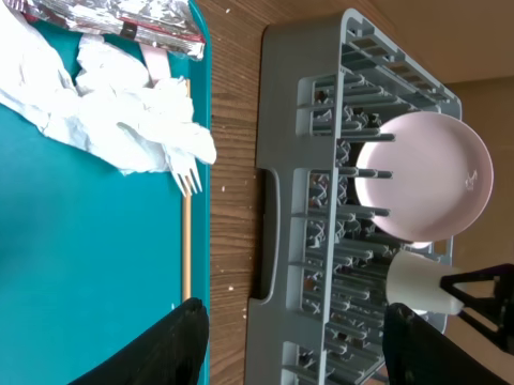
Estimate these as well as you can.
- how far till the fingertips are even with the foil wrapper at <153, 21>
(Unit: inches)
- Approximately 8 in.
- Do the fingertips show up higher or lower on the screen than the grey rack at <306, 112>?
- The fingertips are lower in the image.
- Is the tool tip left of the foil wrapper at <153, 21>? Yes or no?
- no
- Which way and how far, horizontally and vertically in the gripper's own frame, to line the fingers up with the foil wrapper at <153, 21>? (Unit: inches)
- Move 4 in to the left and 3 in up.
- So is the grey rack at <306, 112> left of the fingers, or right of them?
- It's right for the grey rack at <306, 112>.
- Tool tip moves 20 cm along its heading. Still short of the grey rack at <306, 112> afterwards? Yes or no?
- yes
